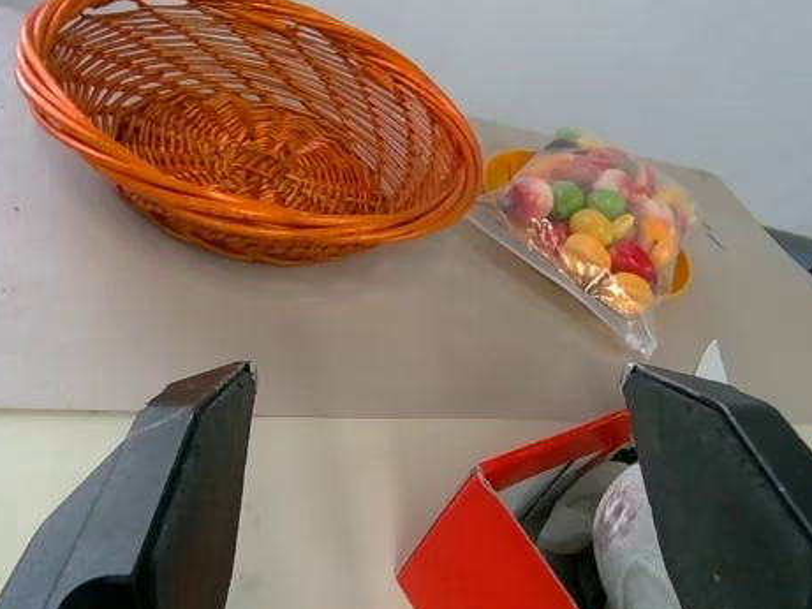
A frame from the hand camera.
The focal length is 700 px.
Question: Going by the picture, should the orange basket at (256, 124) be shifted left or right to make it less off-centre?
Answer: right

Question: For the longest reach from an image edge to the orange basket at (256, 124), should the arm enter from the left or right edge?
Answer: right

